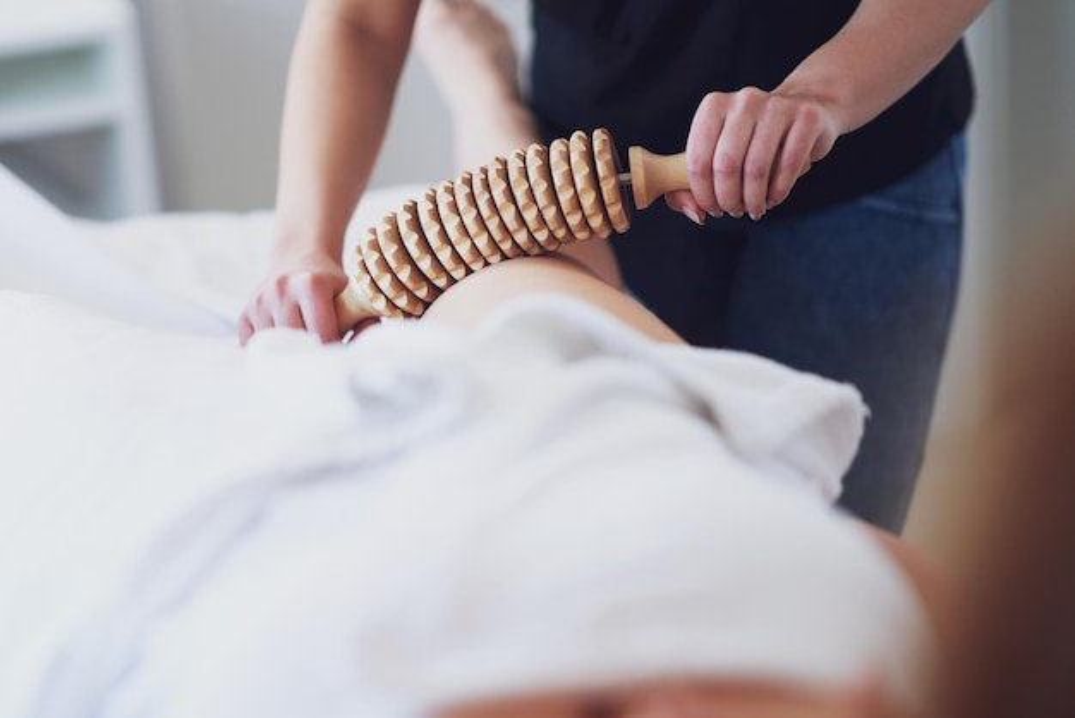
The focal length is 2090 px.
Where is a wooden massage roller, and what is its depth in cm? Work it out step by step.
Pixel: (500, 219)
Endpoints: (335, 301), (682, 153)
Span in pixels = √((682 - 335)² + (301 - 153)²) = 377 px
Physical span ≈ 24.5 cm
Distance from the camera = focal length · physical span / span in pixels = 2090 · 24.5 / 377 = 135.8 cm
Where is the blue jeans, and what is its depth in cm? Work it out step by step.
Pixel: (830, 304)
Endpoints: (644, 212), (940, 363)
Span in pixels = √((940 - 644)² + (363 - 212)²) = 332 px
Physical span ≈ 30.8 cm
Distance from the camera = focal length · physical span / span in pixels = 2090 · 30.8 / 332 = 193.9 cm
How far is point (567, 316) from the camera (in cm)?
114.6
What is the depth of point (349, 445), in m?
1.08
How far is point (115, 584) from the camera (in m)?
1.09
